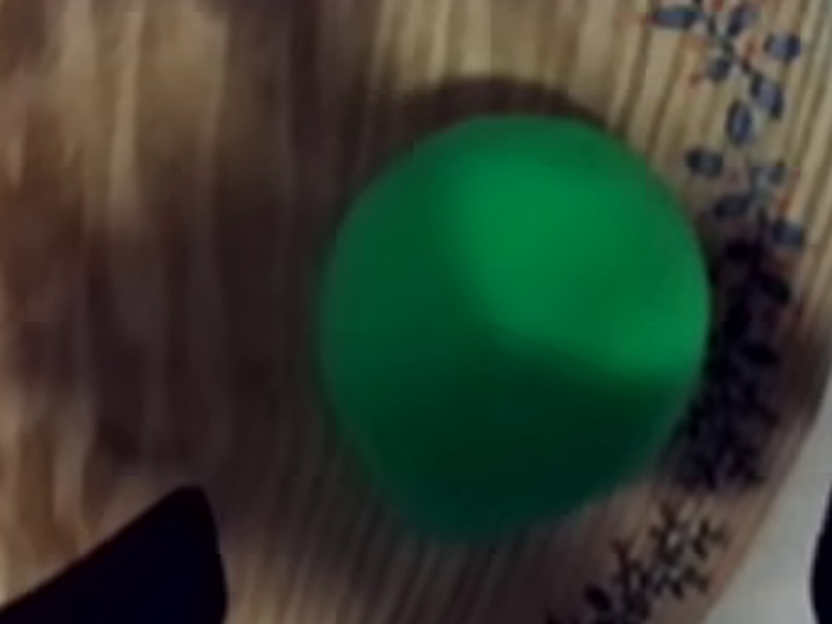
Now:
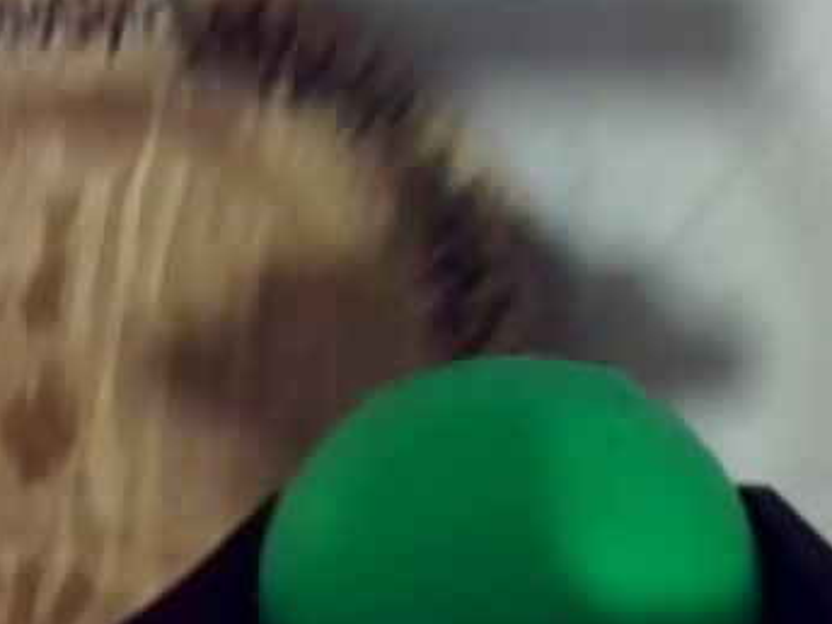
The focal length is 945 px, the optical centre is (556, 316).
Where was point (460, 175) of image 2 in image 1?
out of view
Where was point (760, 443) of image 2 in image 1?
out of view
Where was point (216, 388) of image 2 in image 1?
[298, 107]
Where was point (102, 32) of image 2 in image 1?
out of view
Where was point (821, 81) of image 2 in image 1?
out of view
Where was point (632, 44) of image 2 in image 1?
out of view
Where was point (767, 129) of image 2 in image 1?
out of view
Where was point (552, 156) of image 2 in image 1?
out of view
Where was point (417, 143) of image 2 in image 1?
out of view
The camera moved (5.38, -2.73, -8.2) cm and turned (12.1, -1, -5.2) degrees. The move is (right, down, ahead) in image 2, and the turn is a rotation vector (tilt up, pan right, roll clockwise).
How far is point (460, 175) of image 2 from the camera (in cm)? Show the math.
In image 1: out of view, so can't triangulate
Depth by eye: about 24.3 cm
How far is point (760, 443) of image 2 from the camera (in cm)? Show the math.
In image 1: out of view, so can't triangulate
Depth by eye: about 26.7 cm
